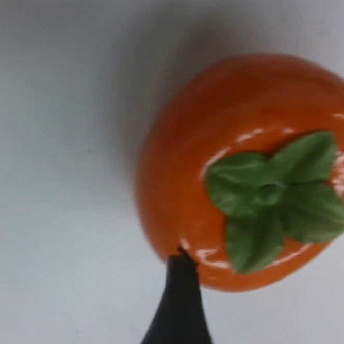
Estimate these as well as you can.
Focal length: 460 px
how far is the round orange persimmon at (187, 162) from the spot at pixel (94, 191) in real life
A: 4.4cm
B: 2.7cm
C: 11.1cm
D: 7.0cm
D
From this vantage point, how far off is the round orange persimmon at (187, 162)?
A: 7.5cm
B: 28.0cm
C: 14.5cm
C
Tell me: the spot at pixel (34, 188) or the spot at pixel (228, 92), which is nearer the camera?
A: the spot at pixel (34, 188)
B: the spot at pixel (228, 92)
B
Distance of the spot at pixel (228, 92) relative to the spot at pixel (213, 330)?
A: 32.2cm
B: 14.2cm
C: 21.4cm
B
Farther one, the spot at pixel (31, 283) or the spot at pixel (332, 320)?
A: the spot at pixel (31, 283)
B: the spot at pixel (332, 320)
B
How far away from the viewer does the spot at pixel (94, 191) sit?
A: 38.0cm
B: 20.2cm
B
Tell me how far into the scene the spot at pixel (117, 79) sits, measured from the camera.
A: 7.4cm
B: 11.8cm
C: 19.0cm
C
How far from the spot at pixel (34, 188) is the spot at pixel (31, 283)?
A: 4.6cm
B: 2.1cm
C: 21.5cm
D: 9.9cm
A
